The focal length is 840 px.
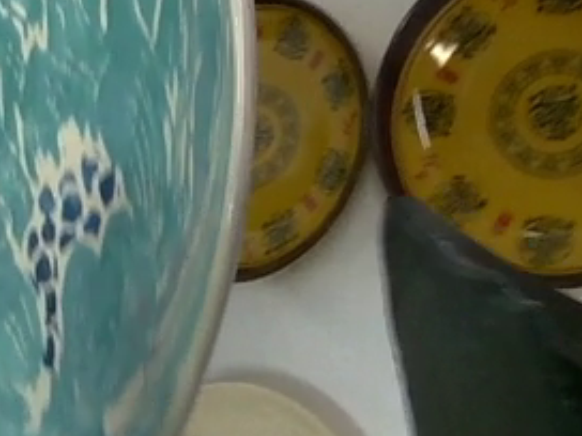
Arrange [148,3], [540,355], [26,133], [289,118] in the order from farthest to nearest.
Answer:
1. [289,118]
2. [26,133]
3. [148,3]
4. [540,355]

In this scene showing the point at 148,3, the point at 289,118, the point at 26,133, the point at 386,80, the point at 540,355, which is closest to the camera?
the point at 540,355

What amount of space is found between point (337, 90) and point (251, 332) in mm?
125

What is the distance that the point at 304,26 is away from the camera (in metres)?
0.417

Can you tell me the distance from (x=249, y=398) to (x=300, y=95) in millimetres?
149

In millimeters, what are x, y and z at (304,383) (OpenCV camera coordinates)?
(6, 76, 401)

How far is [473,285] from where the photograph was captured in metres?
0.104

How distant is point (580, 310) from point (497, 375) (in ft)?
0.041

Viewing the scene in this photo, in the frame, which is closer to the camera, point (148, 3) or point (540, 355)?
point (540, 355)

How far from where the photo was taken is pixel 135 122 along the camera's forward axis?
0.152 meters

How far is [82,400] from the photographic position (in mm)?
156

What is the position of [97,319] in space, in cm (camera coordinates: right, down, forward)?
(-3.6, 1.9, 15.6)

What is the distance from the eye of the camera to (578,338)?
0.292 ft

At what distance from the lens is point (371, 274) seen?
39.1 cm

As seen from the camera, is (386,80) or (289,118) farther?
(289,118)

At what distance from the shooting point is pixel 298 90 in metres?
0.421

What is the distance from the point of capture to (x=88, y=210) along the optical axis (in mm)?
163

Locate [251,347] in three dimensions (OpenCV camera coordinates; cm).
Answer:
(-2.0, 6.2, 41.8)

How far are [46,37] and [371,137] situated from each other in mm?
223

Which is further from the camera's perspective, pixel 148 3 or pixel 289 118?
pixel 289 118

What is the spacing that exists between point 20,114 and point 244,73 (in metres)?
0.091

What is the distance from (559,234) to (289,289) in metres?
0.130

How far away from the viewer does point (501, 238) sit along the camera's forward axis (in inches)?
14.00
